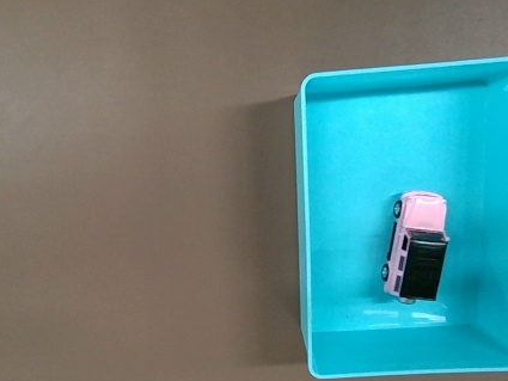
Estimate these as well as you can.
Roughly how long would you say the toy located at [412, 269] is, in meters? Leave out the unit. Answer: 0.132
